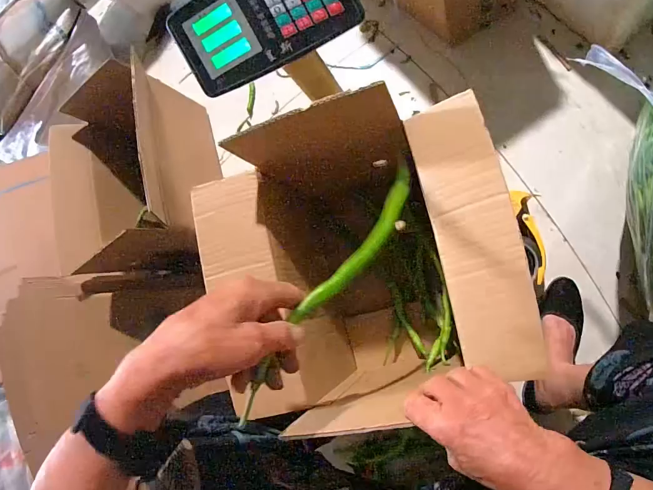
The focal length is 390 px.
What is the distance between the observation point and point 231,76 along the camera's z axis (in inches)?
19.09

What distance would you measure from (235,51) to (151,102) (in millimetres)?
247

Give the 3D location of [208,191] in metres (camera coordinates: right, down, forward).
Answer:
(-0.144, -0.068, 0.452)

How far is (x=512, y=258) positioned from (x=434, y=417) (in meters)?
0.157

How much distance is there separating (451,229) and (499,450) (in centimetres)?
20.8

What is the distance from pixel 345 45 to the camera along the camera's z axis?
76.4 cm

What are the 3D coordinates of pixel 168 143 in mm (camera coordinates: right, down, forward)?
(-292, -193, 653)

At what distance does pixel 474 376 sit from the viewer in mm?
290

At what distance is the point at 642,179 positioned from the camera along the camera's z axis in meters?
0.384

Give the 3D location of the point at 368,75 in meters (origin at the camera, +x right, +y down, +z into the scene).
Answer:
(0.078, -0.353, 0.735)

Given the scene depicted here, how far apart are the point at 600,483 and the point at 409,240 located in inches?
16.66

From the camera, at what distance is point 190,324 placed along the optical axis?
233 millimetres

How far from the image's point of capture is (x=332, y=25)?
0.442 m

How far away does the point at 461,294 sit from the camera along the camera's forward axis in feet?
1.146

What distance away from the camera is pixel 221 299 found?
0.249m

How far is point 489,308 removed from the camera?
1.065 ft
